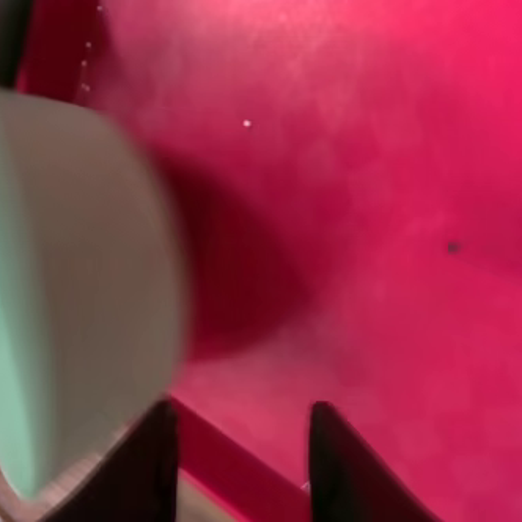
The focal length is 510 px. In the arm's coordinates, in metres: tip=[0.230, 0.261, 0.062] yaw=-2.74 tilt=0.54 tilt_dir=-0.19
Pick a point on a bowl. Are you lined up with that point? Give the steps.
Bowl: at (43, 271)
Where the gripper would land: (343, 325)
Offset right in the picture ≈ -0.047 m
Offset up in the picture ≈ 0.025 m
Picture right, in the arm's axes = (cos(yaw), sin(yaw)) = (cos(-2.74), sin(-2.74)) = (-0.920, -0.391)
Picture up, in the arm's axes = (-sin(yaw), cos(yaw)) = (0.391, -0.920)
Move = offset right * picture right + offset up * picture up = -0.047 * (-0.920, -0.391) + 0.025 * (0.391, -0.920) = (0.053, -0.005) m
Goal = tip + move = (0.230, 0.261) + (0.053, -0.005) = (0.283, 0.256) m
Distance to move = sqrt(0.053^2 + (-0.005)^2) = 0.053 m
Lined up (within 0.02 m)? 0.053 >= 0.02, so no
